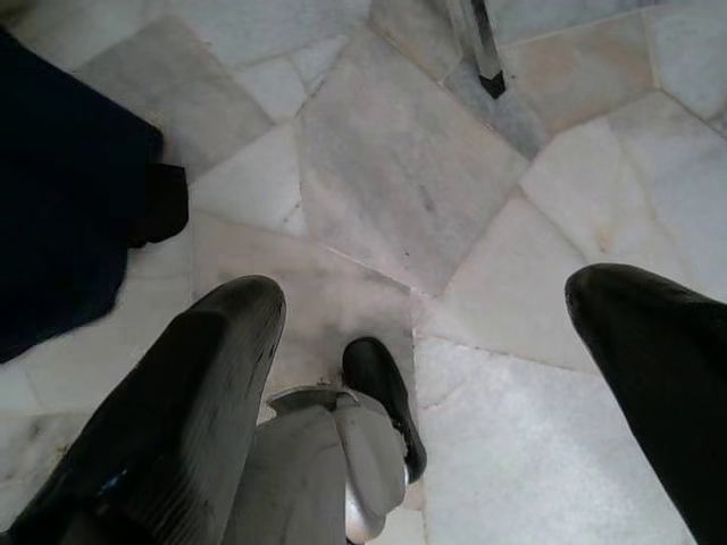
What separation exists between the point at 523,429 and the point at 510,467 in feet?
0.17

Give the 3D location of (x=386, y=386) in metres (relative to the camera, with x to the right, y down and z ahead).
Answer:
(0.030, 0.154, 0.584)

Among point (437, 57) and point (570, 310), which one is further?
point (437, 57)

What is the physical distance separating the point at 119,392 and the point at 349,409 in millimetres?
252

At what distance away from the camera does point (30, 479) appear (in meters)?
0.67

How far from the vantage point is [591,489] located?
0.60 meters

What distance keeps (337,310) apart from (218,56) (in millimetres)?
406

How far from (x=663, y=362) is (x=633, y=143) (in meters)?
0.64

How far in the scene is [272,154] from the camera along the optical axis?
65.0 cm

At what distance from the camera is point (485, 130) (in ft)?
2.04

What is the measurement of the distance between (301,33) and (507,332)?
0.50 metres

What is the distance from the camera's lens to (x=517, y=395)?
607 mm

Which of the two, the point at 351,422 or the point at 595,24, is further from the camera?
the point at 595,24

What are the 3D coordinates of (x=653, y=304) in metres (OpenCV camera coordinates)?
(0.048, 0.007, 0.076)

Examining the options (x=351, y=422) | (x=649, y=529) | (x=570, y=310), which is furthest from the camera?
(x=649, y=529)

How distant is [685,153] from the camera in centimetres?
60.0

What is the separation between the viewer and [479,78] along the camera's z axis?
0.62 metres

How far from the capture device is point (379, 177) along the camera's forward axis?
633 mm

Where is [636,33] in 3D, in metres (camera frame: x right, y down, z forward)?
(0.363, -0.308, 0.607)

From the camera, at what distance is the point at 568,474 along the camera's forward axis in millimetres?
600

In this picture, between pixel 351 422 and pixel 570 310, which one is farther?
pixel 351 422

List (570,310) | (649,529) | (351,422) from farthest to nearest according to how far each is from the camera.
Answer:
(649,529), (351,422), (570,310)

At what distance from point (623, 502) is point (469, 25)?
0.63 meters
